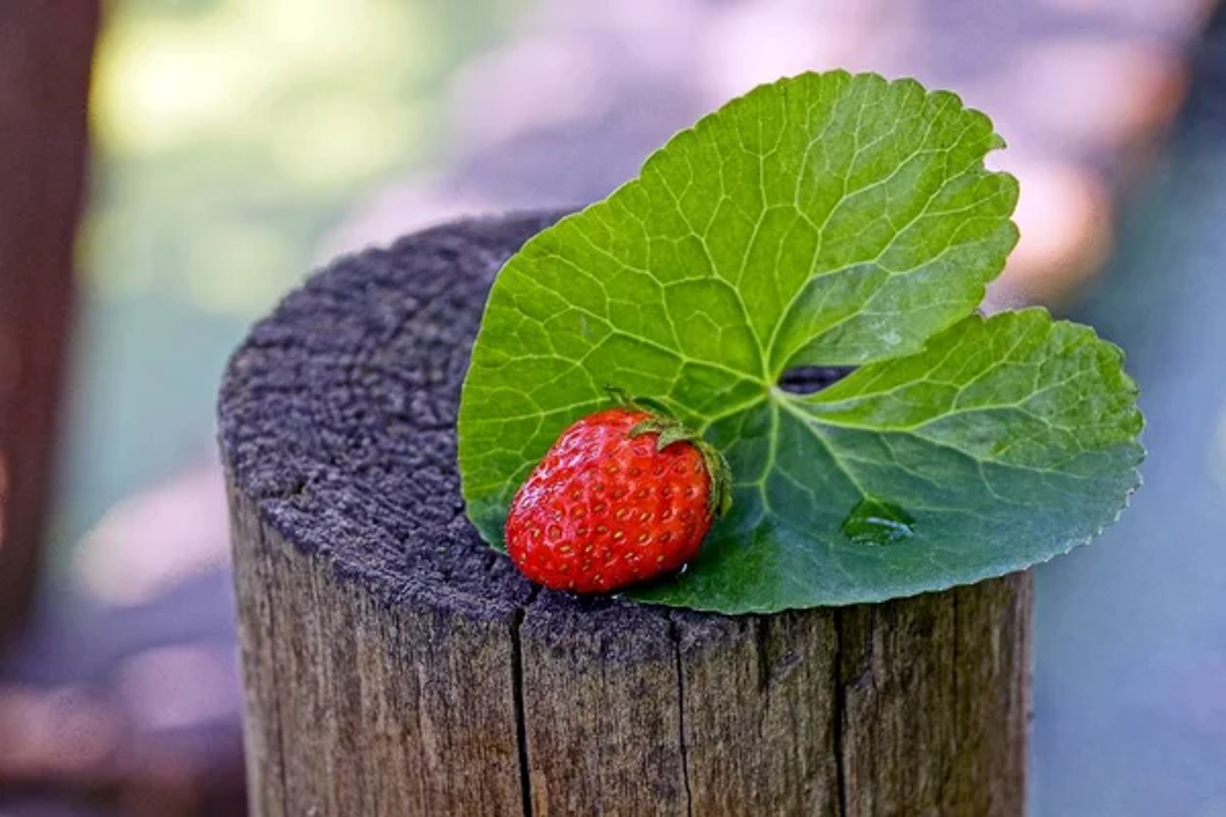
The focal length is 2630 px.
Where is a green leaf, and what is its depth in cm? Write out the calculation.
Position in the image: (791, 293)
Endpoints: (509, 268), (1135, 440)
Size in the image = sqrt((1135 - 509)^2 + (440 - 268)^2) = 649 px
True size: about 8.9 cm
Depth = focal length * true size / size in the image = 2630 * 8.9 / 649 = 36.1 cm
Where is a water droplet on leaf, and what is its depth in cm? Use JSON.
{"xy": [877, 523], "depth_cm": 36.3}
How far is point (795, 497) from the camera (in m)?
0.37
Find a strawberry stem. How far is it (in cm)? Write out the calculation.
Position in the image: (679, 436)
Endpoints: (605, 387), (730, 493)
Size in the image = sqrt((730 - 605)^2 + (493 - 387)^2) = 164 px
True size: about 2.2 cm
Depth = focal length * true size / size in the image = 2630 * 2.2 / 164 = 35.3 cm
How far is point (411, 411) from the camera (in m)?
0.40
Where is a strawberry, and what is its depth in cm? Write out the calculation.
Position in the image: (616, 501)
Endpoints: (511, 558), (718, 452)
Size in the image = sqrt((718 - 511)^2 + (558 - 452)^2) = 233 px
True size: about 3.0 cm
Depth = focal length * true size / size in the image = 2630 * 3.0 / 233 = 33.9 cm
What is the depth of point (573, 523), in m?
0.34
